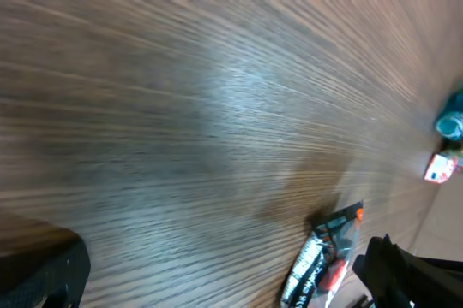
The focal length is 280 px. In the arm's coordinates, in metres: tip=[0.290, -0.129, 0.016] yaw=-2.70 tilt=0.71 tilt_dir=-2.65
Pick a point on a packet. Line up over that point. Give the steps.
Packet: pixel (318, 269)
Going straight down, the gripper lands at: (171, 207)
Gap right in the image ≈ 0.114 m
Gap up in the image ≈ -0.101 m
Image right, in the arm's axes = (cos(yaw), sin(yaw)) = (cos(-2.70), sin(-2.70)) = (-0.904, -0.427)
Image up, in the arm's axes = (-sin(yaw), cos(yaw)) = (0.427, -0.904)
Move = gap right × image right + gap up × image up = 0.114 × (-0.904, -0.427) + (-0.101) × (0.427, -0.904) = (-0.146, 0.043) m
Target = tip + move = (0.290, -0.129) + (-0.146, 0.043) = (0.144, -0.086) m
Distance to move = √((-0.146)² + 0.043²) = 0.152 m
Lined up before moving (within 0.02 m)? 0.152 ≥ 0.02, so no
